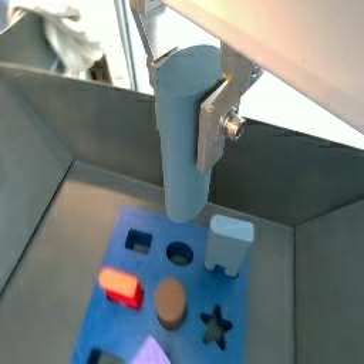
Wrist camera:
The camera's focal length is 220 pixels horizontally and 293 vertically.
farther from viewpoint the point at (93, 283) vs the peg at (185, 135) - the point at (93, 283)
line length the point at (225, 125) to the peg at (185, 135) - 3 cm
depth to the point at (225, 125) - 11 cm
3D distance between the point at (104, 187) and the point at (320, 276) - 42 cm
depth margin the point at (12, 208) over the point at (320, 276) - 6 cm
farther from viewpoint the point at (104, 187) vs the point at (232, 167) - the point at (104, 187)
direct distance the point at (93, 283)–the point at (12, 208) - 19 cm
